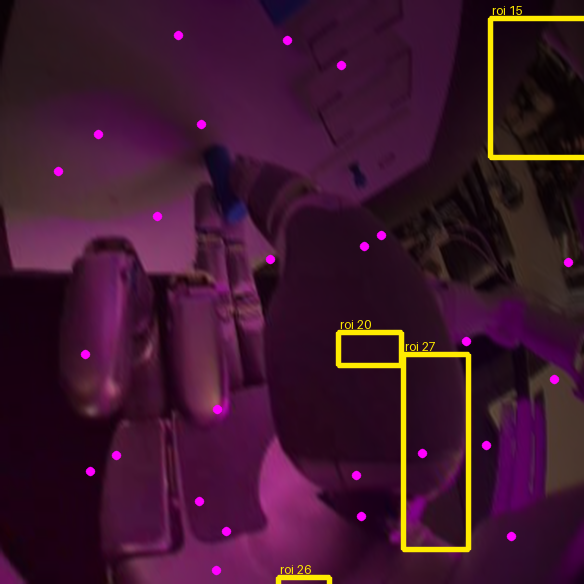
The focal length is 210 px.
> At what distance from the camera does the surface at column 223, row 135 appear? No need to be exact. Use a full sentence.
The surface at column 223, row 135 has a depth from the camera of 5 inches.
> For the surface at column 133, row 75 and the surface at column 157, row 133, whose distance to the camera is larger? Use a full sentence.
Comparing how far the surface at column 133, row 75 and the surface at column 157, row 133 are from the camera, the farther is the surface at column 157, row 133.
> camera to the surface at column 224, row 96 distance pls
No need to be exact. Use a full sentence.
The depth of the surface at column 224, row 96 is 4 inches.
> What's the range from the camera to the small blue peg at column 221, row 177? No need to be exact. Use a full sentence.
In this image, the depth of the small blue peg at column 221, row 177 is roughly 4 inches.
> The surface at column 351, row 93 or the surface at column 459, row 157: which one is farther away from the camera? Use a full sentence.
Between the surface at column 351, row 93 and the surface at column 459, row 157, the more distant from the lens is the surface at column 459, row 157.
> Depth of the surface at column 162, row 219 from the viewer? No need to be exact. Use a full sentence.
In camera coordinates, the surface at column 162, row 219 has a depth of 6 inches.
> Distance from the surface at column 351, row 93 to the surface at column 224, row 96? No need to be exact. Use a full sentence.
As the crow flies, the surface at column 224, row 96 to the surface at column 351, row 93 is 3 inches.
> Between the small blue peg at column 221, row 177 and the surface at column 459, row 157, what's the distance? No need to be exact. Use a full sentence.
Measured in 3D, the distance from the small blue peg at column 221, row 177 to the surface at column 459, row 157 is 18 inches.
